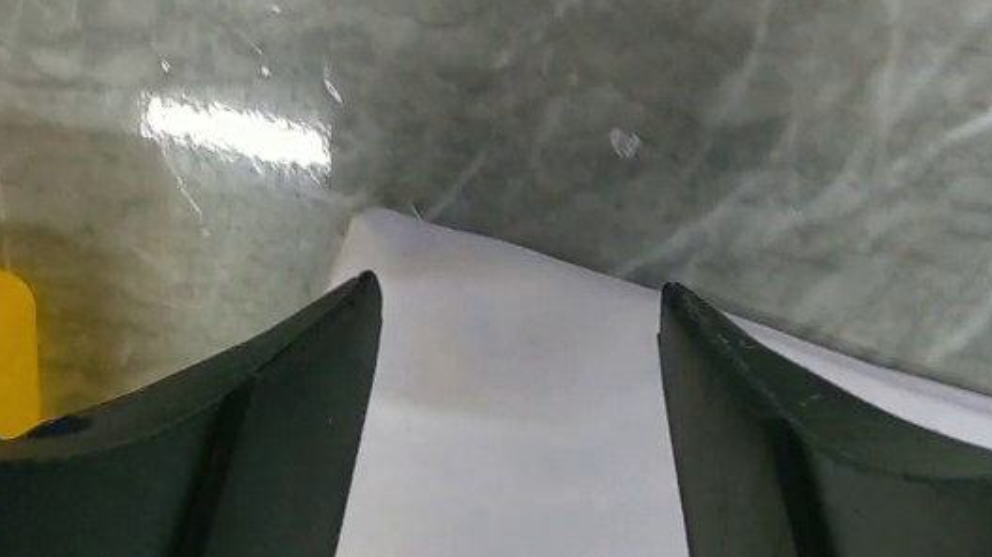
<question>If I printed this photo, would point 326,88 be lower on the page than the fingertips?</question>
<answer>no</answer>
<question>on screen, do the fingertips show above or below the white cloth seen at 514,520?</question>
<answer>above</answer>
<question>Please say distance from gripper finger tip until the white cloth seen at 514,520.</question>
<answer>~10.9 cm</answer>
